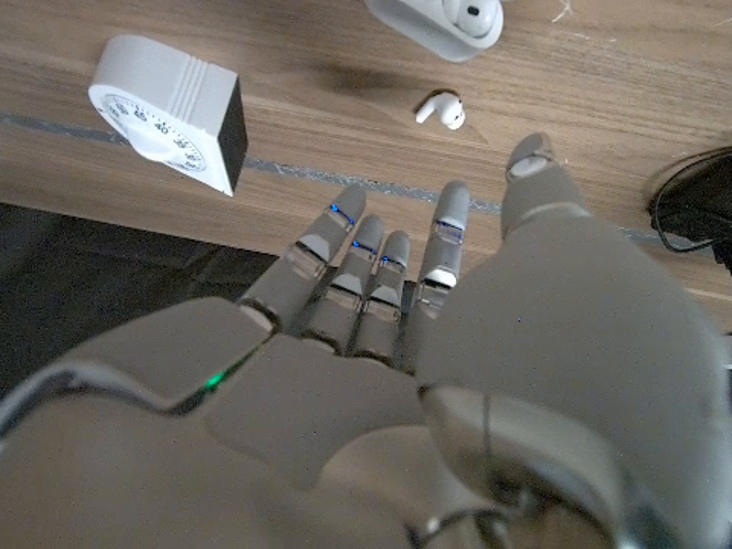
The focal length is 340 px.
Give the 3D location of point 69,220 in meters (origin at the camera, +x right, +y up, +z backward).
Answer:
(-0.500, 0.084, -0.630)

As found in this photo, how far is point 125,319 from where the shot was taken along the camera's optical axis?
578 mm

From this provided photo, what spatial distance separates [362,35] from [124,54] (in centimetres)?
14.5

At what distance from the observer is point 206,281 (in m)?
0.588

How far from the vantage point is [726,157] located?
0.192 meters

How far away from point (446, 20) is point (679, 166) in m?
0.194

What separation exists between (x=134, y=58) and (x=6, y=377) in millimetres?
594

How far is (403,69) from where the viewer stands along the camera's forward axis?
19.6 centimetres

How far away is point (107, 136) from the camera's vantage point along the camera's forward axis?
1.111 feet

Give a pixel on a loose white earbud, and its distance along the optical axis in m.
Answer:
[433, 104], 0.207 m

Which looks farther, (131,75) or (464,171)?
(464,171)

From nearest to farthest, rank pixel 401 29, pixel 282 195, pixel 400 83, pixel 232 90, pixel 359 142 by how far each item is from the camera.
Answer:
pixel 401 29
pixel 400 83
pixel 232 90
pixel 359 142
pixel 282 195

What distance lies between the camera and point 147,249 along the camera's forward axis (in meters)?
0.607

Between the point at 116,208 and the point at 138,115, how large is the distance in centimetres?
36.2

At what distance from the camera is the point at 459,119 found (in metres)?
0.210

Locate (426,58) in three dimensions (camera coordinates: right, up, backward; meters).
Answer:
(0.034, 0.109, -0.187)

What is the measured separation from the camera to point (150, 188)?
43.3 cm

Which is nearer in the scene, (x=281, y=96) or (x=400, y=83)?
(x=400, y=83)
